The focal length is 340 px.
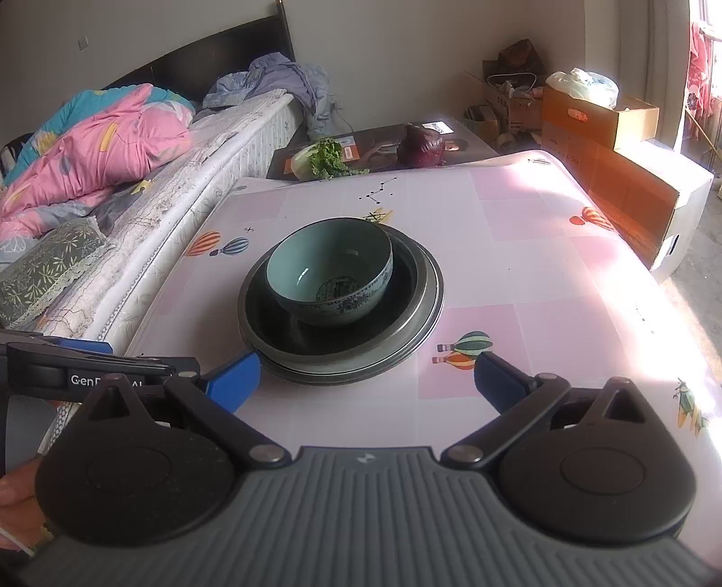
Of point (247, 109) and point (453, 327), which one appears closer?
point (453, 327)

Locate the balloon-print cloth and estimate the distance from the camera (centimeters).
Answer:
[542, 280], 32.8 centimeters

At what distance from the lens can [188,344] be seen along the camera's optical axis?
0.338m

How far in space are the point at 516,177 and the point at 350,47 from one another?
1504mm

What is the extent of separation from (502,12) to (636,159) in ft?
4.149

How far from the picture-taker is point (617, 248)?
0.345m

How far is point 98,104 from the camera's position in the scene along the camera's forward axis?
0.761 metres

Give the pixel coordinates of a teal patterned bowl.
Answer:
(332, 271)

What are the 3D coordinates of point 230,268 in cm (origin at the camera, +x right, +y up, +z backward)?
(-18.1, 1.1, -43.1)

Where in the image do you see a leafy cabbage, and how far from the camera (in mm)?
[323,158], 642 mm

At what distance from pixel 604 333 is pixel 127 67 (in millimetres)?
2524

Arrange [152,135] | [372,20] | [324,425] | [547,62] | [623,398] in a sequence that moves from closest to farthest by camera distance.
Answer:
[623,398]
[324,425]
[152,135]
[547,62]
[372,20]

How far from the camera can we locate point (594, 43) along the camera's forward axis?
0.908m

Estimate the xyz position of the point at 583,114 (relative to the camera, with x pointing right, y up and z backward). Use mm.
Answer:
(642, 478, -757)

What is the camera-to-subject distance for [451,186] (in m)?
0.497

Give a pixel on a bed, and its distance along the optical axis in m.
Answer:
(158,181), 0.660 m

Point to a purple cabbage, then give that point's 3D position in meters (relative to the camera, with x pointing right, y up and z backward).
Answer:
[422,147], at (0.111, 0.250, -0.617)

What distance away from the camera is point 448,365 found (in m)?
0.277

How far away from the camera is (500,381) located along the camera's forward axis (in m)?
0.103

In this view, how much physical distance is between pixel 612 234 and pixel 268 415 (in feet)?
1.542

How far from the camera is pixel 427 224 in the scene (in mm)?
434

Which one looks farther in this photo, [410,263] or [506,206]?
[506,206]
